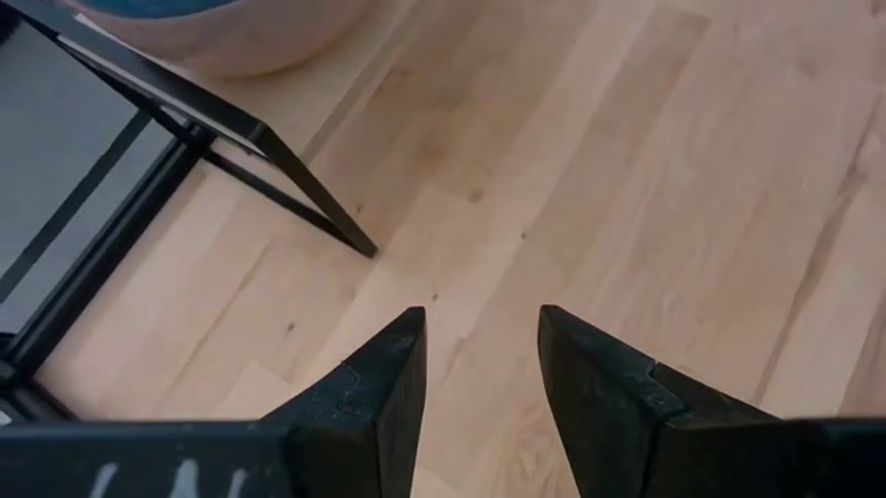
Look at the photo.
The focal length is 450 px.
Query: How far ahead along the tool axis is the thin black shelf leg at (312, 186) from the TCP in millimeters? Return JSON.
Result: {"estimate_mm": 152}
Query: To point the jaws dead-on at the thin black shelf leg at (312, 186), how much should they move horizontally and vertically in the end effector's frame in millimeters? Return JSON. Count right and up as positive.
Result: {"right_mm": -86, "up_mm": 6}
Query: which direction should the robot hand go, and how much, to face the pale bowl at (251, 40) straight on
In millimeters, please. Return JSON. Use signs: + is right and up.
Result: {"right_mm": -98, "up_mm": 77}
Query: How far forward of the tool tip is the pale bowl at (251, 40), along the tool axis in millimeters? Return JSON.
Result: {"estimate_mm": 123}
